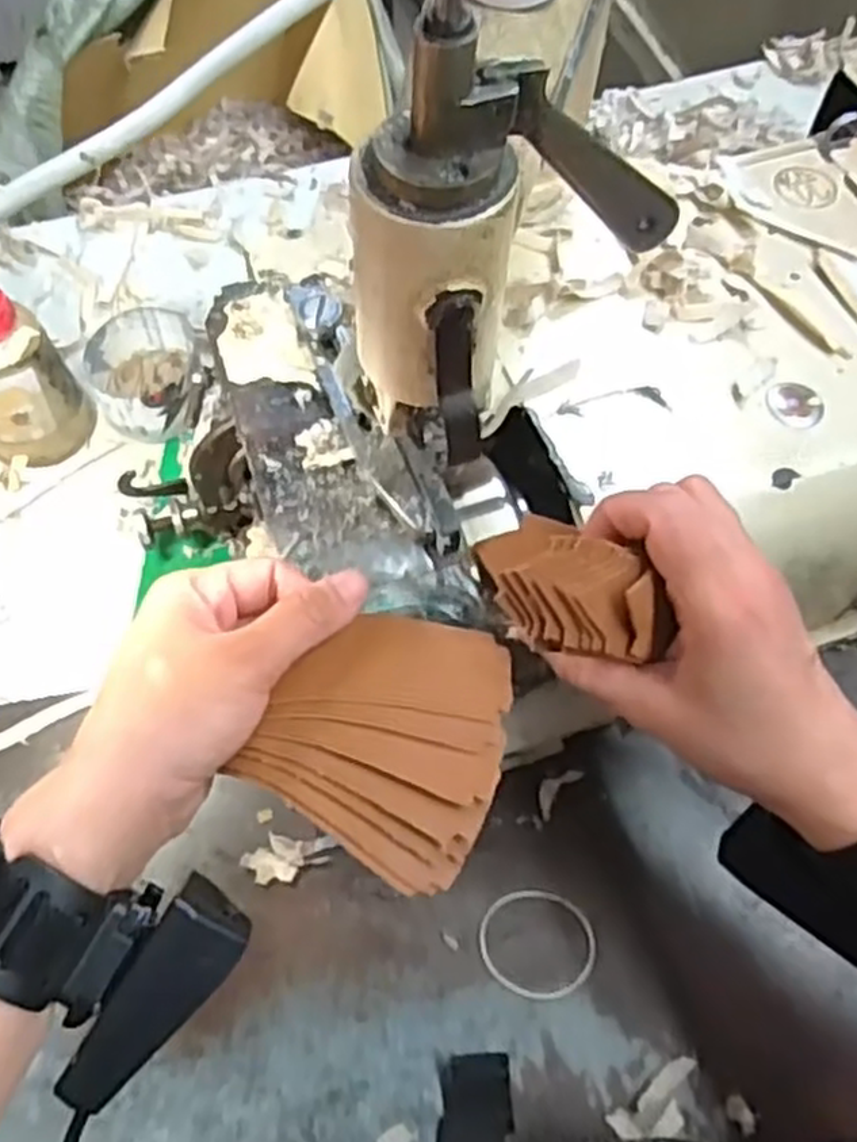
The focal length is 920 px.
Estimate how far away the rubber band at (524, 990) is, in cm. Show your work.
Endpoints: (477, 945), (597, 945)
True span ≈ 5.6 cm
Span in the image = 597 − 477 = 120 px
Depth = focal length × true span ÷ span in the image = 920 × 5.6 ÷ 120 = 42.9 cm
